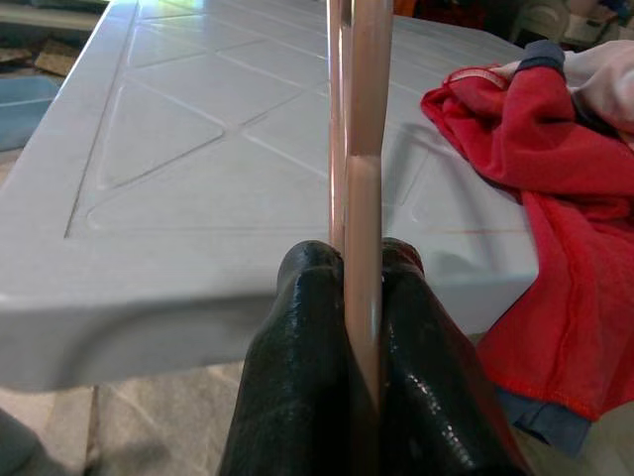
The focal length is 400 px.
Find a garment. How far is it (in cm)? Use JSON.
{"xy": [560, 347], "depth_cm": 19.5}
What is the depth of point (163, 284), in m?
0.13
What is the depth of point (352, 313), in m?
0.07
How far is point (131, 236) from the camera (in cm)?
14.9
